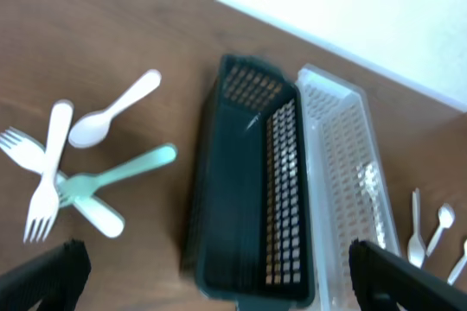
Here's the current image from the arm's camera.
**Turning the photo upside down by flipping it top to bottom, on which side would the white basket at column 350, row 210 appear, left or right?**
right

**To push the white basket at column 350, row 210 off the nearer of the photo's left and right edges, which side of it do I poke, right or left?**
left

